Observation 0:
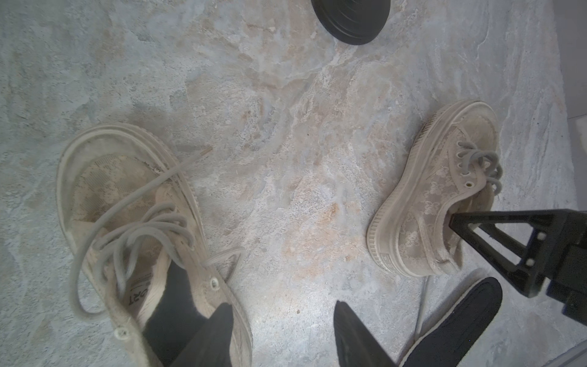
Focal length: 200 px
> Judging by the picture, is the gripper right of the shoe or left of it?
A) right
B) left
B
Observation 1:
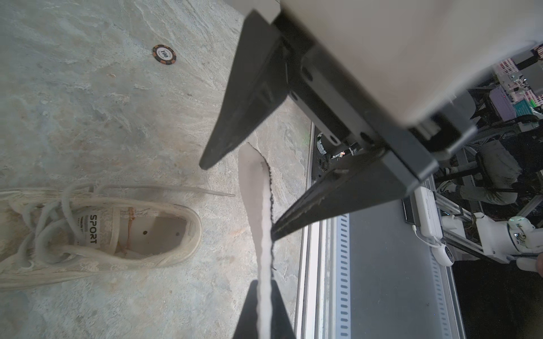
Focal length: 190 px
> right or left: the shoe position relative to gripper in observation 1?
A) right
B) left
B
